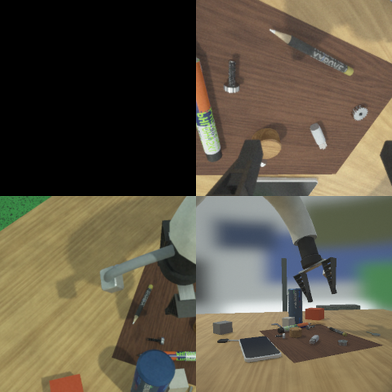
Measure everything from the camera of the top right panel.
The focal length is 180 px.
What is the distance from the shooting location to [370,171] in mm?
370

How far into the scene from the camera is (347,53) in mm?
201

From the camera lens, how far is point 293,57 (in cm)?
18.9

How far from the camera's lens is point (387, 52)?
0.213 m
